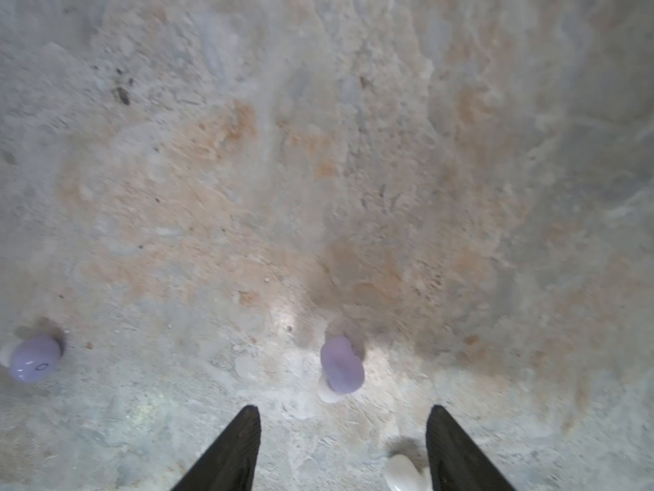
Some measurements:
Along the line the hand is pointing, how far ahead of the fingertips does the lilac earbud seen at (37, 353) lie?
In the gripper's forward direction, the gap from the tips to the lilac earbud seen at (37, 353) measures 3.6 cm.

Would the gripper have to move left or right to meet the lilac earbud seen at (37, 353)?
For alignment with the lilac earbud seen at (37, 353), the direction of travel is left.

